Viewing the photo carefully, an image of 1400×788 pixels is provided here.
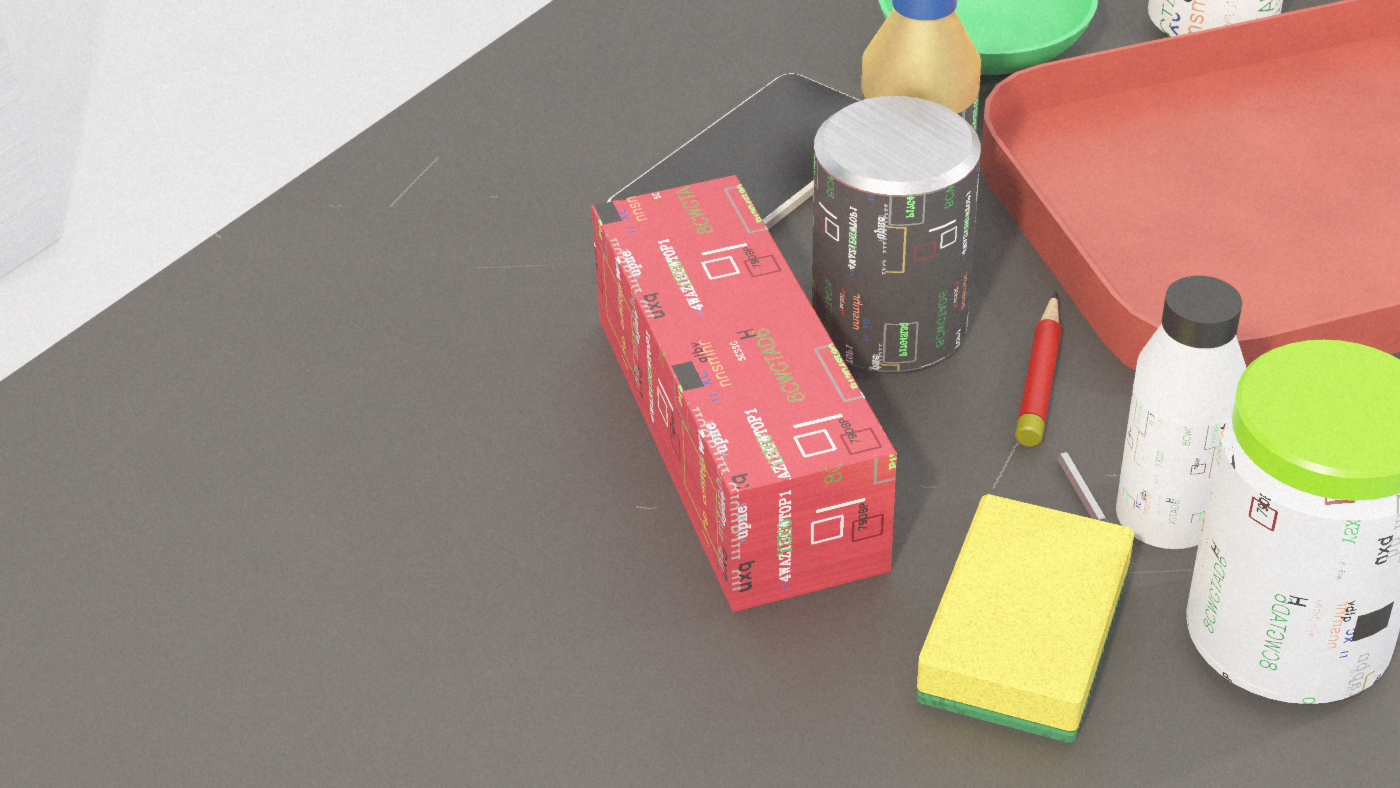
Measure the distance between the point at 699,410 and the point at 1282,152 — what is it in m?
0.41

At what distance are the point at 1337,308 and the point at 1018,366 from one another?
15.9 centimetres

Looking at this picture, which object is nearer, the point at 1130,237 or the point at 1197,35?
the point at 1130,237

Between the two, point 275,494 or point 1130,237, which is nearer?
point 275,494

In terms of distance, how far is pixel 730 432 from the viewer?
88.0 centimetres

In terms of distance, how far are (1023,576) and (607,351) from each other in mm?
249

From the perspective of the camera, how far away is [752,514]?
0.87m

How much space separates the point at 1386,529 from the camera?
788 mm

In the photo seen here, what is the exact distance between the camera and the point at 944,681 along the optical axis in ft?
2.78

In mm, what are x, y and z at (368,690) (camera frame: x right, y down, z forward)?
(-134, 120, 875)

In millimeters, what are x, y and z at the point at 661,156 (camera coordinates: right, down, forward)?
(-20, -125, 1144)

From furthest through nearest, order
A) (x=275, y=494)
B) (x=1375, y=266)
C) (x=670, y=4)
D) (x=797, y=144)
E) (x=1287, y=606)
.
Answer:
(x=670, y=4) → (x=797, y=144) → (x=1375, y=266) → (x=275, y=494) → (x=1287, y=606)

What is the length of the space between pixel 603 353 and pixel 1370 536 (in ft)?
1.25

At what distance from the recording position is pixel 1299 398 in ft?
2.63

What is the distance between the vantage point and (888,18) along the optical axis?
1010 mm

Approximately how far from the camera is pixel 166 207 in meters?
2.65

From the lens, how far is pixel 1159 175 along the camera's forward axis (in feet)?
3.66
